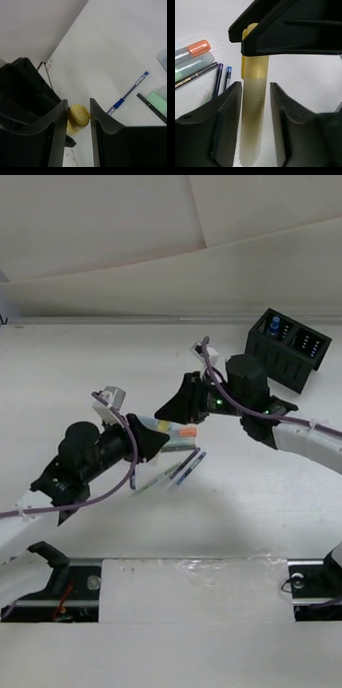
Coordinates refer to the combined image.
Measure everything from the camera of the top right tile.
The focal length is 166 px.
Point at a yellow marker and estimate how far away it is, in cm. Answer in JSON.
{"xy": [254, 90], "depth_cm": 13.0}
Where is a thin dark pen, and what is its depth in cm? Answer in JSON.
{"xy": [178, 84], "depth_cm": 26.8}
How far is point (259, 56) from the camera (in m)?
0.12
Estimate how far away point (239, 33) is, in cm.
13.4
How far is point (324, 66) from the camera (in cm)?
57.5
